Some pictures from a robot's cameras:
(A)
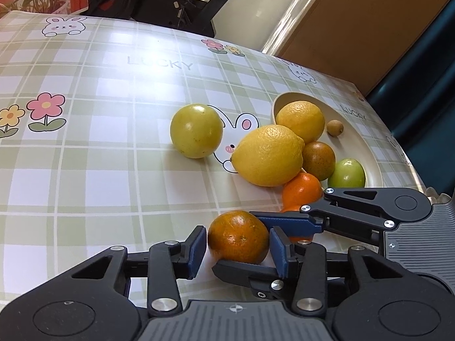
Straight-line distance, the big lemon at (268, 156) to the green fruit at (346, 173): 4.2 inches.
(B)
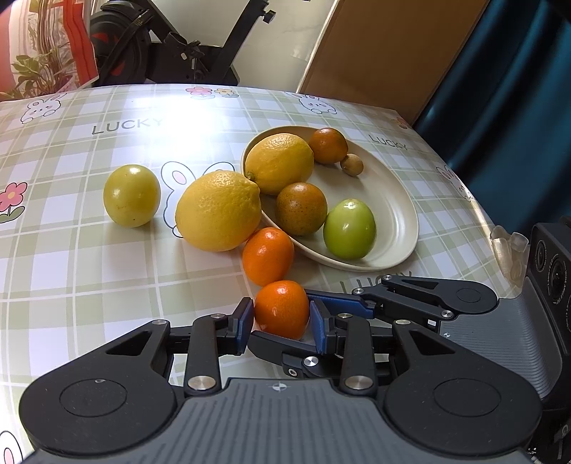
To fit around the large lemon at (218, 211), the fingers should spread 2.3 inches.
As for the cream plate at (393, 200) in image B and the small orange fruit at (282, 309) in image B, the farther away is the cream plate.
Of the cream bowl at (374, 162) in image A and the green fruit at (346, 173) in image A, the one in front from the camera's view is the green fruit.
